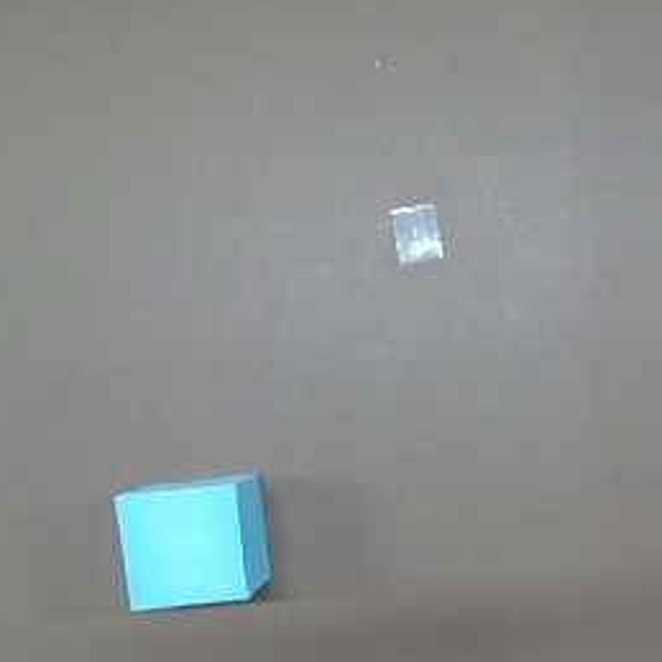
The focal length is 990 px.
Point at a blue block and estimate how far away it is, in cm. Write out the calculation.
Location: (190, 538)
Edge pixels: (187, 484), (199, 603)
Size in pixels = √((199 − 187)² + (603 − 484)²) = 120 px
True size ≈ 6.1 cm
Depth = focal length × true size ÷ size in pixels = 990 × 6.1 ÷ 120 = 50.3 cm
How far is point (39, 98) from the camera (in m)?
0.53
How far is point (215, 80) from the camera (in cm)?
52.9
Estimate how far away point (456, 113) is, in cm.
53.0
